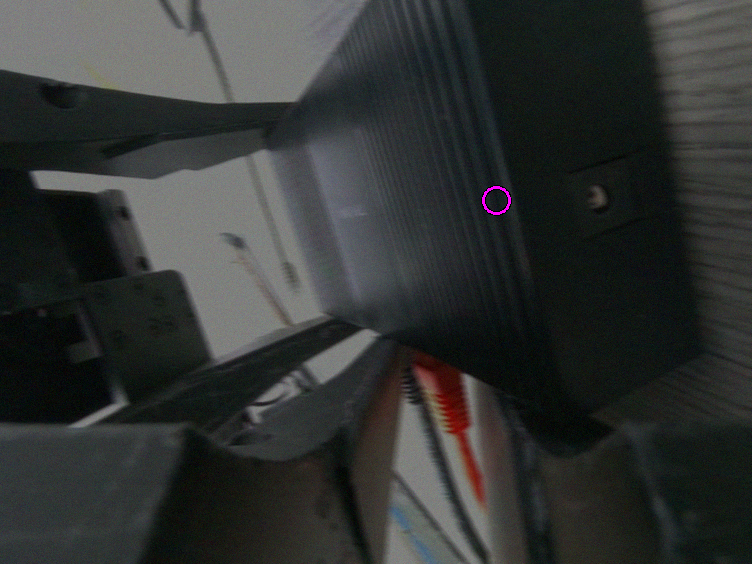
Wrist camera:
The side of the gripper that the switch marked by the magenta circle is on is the right.
